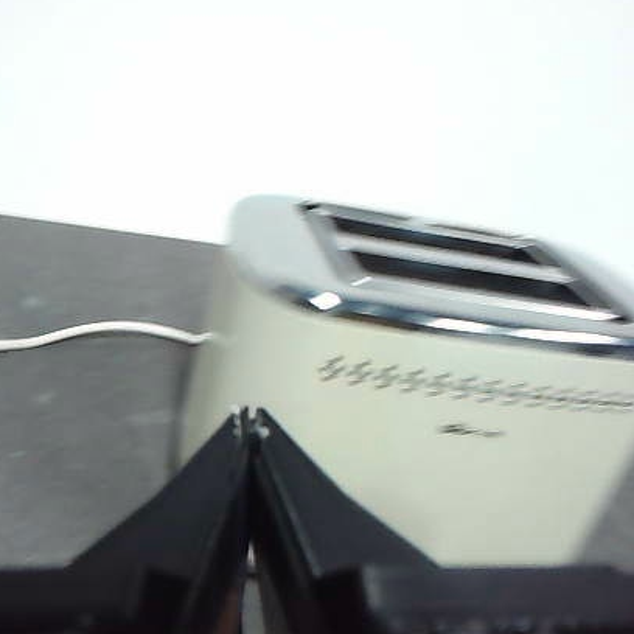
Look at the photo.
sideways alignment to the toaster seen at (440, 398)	0.09 m right
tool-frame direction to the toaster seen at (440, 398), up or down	down
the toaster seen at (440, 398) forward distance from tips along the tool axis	0.18 m
